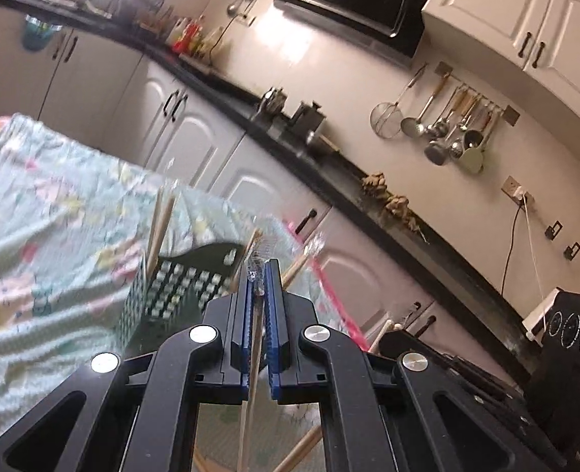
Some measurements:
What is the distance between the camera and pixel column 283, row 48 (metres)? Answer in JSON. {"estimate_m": 1.506}
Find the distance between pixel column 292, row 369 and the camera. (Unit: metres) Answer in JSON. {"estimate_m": 0.077}
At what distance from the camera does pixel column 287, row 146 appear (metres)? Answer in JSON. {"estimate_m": 0.942}
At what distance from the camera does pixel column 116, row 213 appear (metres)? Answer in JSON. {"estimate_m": 0.464}
